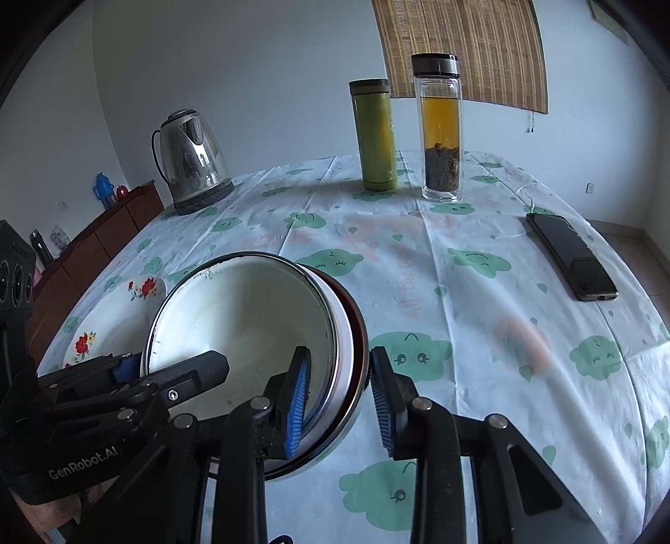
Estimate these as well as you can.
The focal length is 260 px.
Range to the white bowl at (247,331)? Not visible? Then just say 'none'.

The camera is 0.147 m from the white bowl at (247,331).

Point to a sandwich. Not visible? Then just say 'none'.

none

